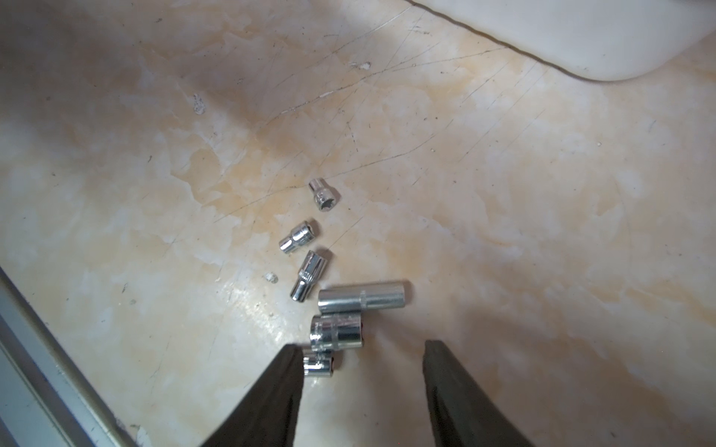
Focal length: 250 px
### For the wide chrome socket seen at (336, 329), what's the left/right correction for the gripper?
left by 0.012 m

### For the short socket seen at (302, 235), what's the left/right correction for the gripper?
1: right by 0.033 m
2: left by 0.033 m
2

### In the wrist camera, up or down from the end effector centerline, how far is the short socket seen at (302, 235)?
up by 0.017 m

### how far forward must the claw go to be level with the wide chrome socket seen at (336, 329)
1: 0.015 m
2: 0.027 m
2

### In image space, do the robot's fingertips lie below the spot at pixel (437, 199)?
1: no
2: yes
2

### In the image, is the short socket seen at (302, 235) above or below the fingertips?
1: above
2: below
1

